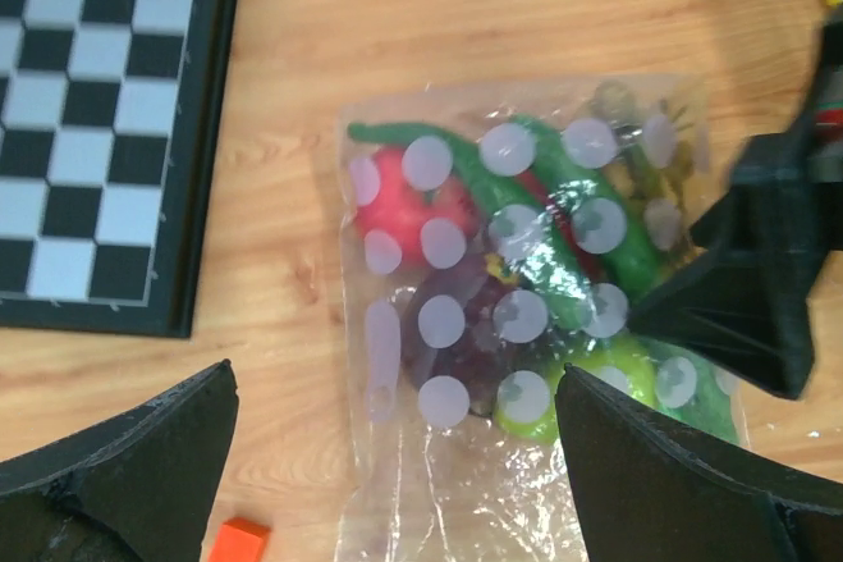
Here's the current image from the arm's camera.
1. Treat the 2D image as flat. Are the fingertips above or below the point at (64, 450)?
above
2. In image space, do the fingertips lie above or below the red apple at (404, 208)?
below
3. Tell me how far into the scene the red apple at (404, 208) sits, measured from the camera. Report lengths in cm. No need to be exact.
28
